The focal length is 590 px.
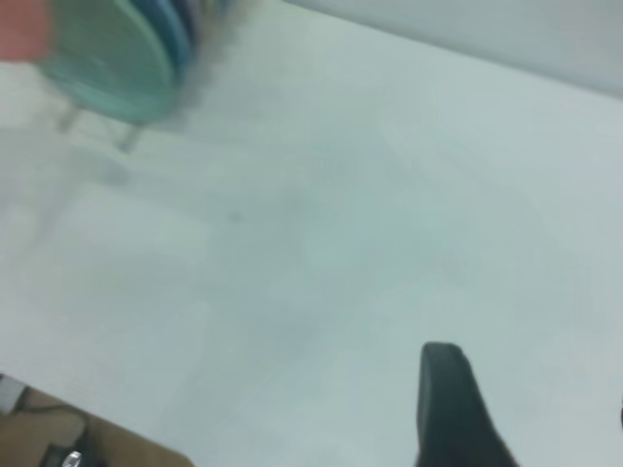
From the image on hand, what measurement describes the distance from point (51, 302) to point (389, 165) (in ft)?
1.294

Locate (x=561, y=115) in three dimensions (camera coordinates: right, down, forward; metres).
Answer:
(0.303, -0.147, 0.709)

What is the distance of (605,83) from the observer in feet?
2.324

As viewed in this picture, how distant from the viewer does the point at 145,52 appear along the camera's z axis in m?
0.621

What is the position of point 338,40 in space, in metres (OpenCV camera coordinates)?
(0.042, -0.258, 0.774)

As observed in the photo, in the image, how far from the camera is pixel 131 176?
2.244 ft

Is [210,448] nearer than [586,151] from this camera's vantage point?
Yes

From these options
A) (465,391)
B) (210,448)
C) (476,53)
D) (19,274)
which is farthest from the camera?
(476,53)

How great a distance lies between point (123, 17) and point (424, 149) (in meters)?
0.354

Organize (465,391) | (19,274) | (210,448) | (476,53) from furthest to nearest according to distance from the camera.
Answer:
(476,53) > (19,274) > (210,448) > (465,391)

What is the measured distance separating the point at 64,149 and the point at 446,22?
48.2 cm

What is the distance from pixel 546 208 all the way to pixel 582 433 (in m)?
0.237

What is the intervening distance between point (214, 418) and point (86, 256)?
0.227 meters

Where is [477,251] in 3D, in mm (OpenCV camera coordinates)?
(181, 14, 630)

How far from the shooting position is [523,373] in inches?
22.38

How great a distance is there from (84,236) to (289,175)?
0.772 feet

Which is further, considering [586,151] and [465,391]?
[586,151]

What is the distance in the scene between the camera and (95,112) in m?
0.723

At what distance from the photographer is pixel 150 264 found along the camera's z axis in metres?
0.631

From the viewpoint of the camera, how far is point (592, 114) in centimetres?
70.9

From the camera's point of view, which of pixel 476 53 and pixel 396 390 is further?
pixel 476 53

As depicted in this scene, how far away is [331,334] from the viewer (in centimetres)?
59.0

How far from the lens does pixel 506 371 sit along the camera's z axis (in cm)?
57.0
